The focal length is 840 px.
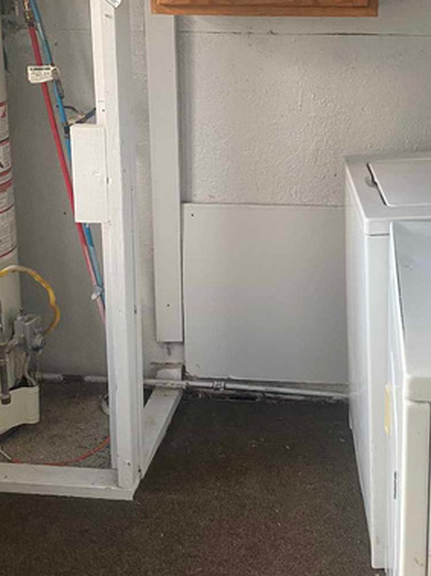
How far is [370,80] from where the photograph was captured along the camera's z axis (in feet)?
7.86

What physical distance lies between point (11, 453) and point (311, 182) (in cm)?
118

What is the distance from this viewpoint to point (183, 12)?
7.05ft

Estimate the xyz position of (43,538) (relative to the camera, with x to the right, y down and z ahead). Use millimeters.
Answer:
(-423, 614, 2208)

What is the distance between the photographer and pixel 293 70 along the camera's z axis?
95.4 inches

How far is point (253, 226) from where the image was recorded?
2594 millimetres

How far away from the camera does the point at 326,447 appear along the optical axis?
2.51 meters

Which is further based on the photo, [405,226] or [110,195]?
[110,195]

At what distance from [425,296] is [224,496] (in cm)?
120

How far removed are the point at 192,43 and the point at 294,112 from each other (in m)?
0.36

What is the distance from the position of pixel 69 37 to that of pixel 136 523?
1.40 meters

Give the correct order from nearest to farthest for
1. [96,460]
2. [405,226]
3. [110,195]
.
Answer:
1. [405,226]
2. [110,195]
3. [96,460]

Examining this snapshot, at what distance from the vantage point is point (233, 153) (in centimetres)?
255

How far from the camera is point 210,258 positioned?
2.66 m

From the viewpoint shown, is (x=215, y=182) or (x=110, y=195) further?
(x=215, y=182)

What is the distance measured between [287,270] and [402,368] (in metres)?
1.52

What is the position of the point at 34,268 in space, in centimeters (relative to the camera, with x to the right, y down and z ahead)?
(-59, -7, 281)

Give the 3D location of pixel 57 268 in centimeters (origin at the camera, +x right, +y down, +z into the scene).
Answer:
(-51, -7, 279)

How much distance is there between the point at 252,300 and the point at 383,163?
65cm

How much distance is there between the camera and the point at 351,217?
220cm

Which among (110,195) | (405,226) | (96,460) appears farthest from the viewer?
(96,460)

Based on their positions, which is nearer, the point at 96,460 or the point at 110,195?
the point at 110,195

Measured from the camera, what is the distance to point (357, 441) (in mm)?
2312
